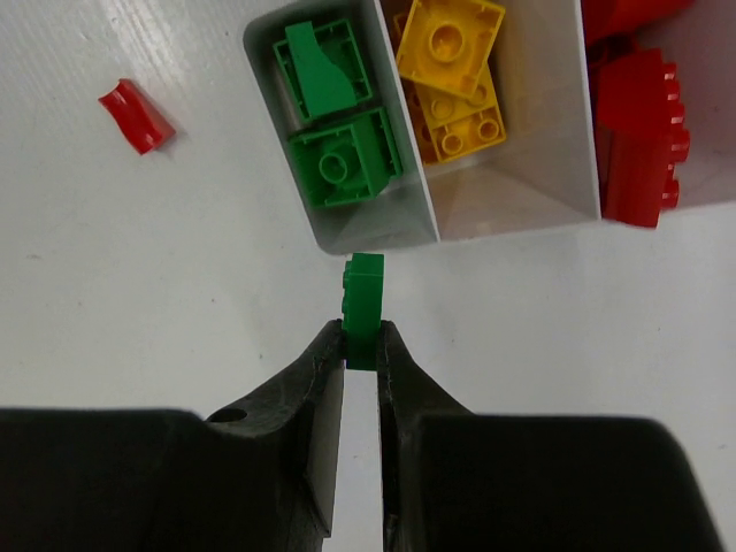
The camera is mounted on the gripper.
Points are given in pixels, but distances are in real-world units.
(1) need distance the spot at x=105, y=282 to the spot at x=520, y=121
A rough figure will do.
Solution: 24 centimetres
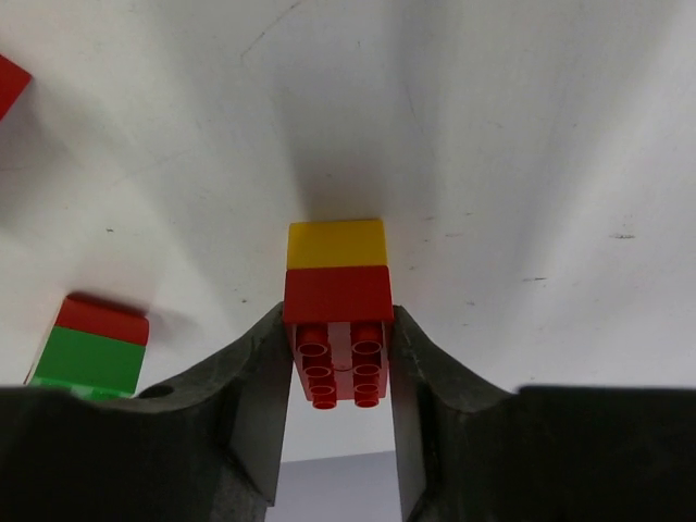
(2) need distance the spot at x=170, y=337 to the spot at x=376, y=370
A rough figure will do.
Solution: 11 centimetres
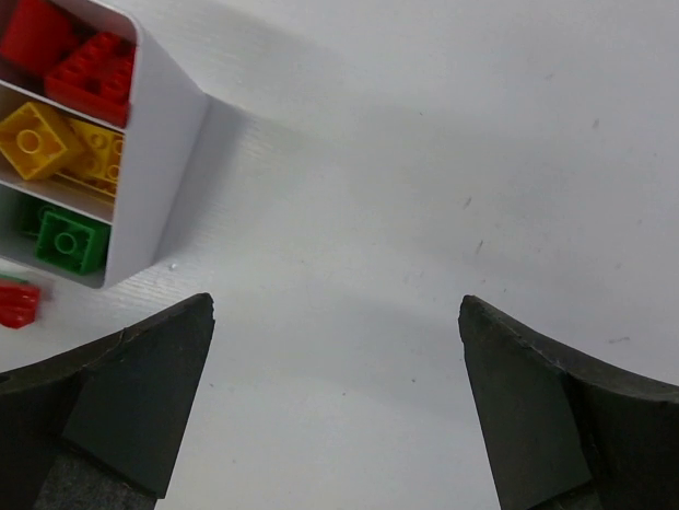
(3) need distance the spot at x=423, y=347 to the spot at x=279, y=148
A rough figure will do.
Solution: 20 centimetres
